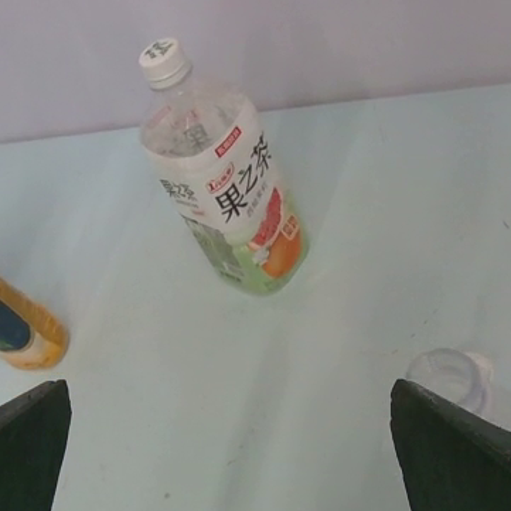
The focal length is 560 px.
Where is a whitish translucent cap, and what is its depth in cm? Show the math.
Position in the image: (164, 64)
Edge pixels: (143, 73), (183, 53)
Size in pixels = sqrt((183 - 143)**2 + (73 - 53)**2) = 45 px
Real size ~ 2.8 cm
Distance = focal length * real size / size in pixels = 560 * 2.8 / 45 = 34.8 cm
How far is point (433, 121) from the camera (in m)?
0.546
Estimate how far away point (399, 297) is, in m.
0.459
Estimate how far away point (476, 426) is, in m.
0.106
